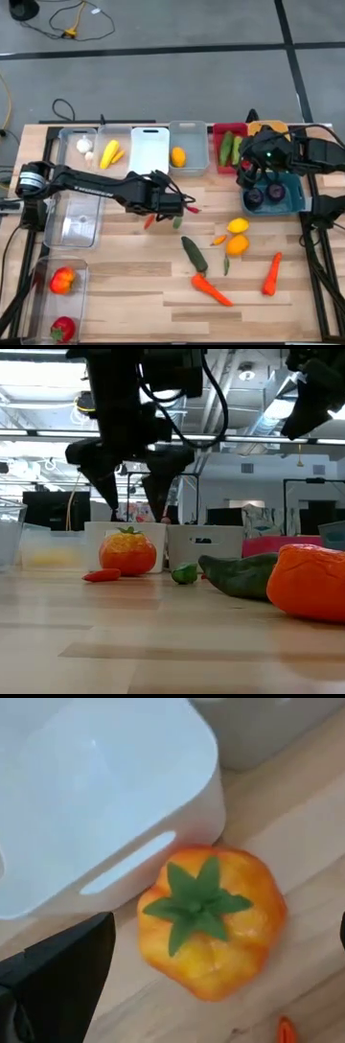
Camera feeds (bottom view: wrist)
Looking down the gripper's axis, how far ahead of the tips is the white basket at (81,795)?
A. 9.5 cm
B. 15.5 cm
B. 15.5 cm
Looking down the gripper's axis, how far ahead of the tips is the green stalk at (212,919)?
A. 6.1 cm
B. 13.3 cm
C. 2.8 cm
C. 2.8 cm
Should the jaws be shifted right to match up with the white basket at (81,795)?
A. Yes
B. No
B. No
